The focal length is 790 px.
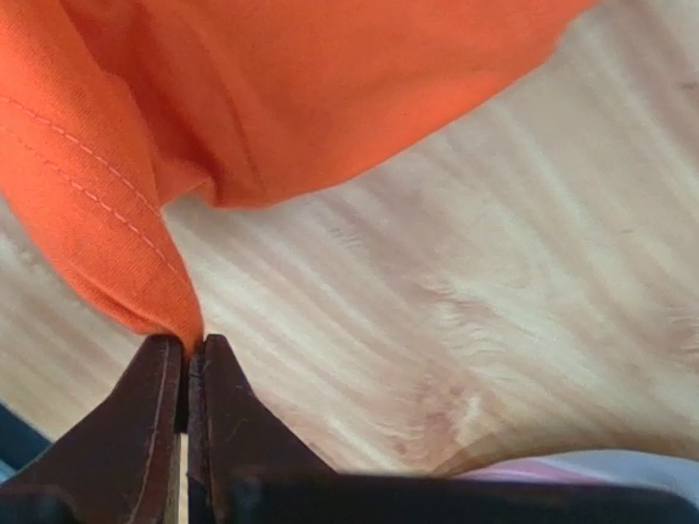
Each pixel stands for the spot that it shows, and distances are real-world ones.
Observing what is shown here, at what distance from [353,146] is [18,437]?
0.18 metres

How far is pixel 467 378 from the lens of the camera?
1.033 feet

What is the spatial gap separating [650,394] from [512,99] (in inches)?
5.23

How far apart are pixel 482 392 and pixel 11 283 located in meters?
0.18

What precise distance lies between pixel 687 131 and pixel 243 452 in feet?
0.79

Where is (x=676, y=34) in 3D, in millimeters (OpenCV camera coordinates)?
(100, -71, 271)

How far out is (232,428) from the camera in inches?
3.72

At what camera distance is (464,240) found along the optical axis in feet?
0.95

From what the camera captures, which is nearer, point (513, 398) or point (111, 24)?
point (111, 24)

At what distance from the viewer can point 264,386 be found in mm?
305

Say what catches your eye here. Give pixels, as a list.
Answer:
- orange hem [90,191]

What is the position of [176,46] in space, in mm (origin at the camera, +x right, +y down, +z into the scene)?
(-53, -66, 235)

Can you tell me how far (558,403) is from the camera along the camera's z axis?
325mm

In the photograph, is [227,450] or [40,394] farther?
[40,394]

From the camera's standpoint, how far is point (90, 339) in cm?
28.6

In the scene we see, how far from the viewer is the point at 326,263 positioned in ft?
0.94

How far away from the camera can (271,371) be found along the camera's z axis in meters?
0.30

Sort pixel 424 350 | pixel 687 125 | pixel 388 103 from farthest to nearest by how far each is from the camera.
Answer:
1. pixel 424 350
2. pixel 687 125
3. pixel 388 103
